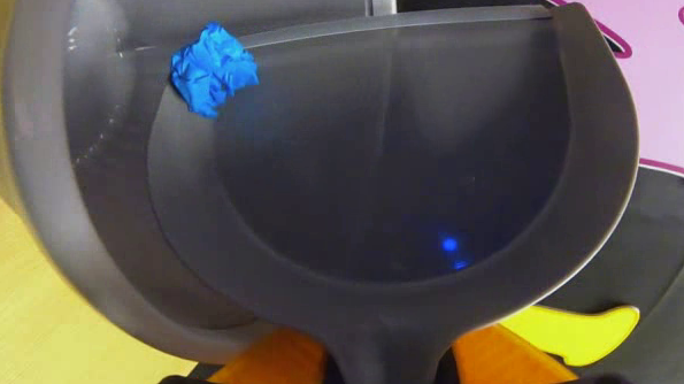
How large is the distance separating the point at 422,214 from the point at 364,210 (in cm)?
2.4

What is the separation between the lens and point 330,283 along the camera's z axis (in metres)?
0.146

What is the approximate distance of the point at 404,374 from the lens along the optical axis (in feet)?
0.318

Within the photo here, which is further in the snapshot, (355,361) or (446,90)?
(446,90)

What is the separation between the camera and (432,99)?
0.151 metres

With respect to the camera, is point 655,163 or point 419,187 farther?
point 655,163

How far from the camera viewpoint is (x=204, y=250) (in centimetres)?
13.8

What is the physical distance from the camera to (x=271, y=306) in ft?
0.413

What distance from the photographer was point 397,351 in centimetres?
10.5

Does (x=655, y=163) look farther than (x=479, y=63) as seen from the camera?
Yes

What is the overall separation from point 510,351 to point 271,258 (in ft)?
0.335

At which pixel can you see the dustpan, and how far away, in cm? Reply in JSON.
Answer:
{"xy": [394, 177], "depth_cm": 15.3}

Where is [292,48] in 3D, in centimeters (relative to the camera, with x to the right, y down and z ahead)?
(-2.6, -7.8, 16.7)

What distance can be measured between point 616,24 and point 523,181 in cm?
17.0

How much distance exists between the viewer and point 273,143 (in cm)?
16.3

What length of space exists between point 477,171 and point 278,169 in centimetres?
8.5

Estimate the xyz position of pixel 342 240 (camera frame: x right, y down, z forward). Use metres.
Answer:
(0.000, 0.023, 0.153)

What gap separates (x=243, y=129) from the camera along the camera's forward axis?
0.548ft

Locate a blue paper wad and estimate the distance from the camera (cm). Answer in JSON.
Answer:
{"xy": [213, 68], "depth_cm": 16.0}
